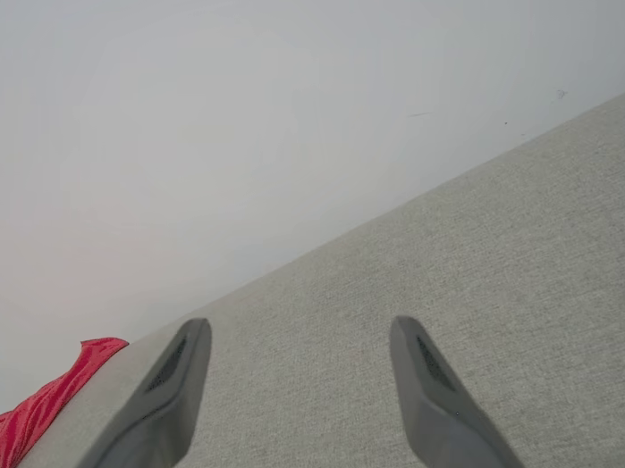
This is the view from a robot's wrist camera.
Prompt: Does the garment at 4,453 sit beyond the 10 in mark from the camera? (yes/no)
Response: Yes.

Prompt: how far away is point 398,102 from the camera in this shot
Response: 21.5 in.

Prompt: Which is the more faraway one, point 494,386 or point 538,199?
Response: Point 538,199.

Prompt: What distance separates point 572,226 from the camera?
Response: 11.1 in.

Prompt: I need to know: is point 525,149 over 20 in from the camera? (yes/no)
Response: No.

Prompt: Estimate the distance between the camera and point 569,252.
Response: 10.5 in.

